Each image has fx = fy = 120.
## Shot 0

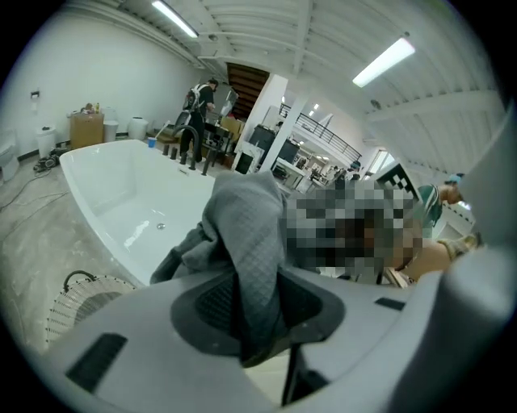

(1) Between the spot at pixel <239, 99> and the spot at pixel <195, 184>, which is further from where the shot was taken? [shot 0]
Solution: The spot at pixel <239, 99>.
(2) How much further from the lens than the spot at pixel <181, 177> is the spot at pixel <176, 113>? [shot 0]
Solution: 227 centimetres.
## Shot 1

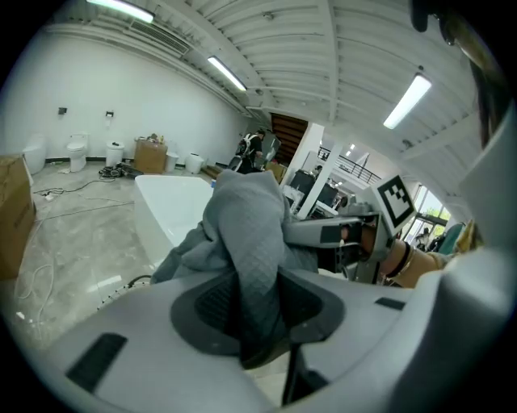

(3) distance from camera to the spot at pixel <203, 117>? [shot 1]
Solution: 299 centimetres.
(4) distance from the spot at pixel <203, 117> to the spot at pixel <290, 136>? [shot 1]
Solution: 287 centimetres.
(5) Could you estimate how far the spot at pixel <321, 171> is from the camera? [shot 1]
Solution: 260 centimetres.
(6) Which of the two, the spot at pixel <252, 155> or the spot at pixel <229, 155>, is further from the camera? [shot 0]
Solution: The spot at pixel <229, 155>.
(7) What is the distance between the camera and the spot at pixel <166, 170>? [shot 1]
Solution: 254 centimetres.
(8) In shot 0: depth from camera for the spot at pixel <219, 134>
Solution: 231 centimetres.
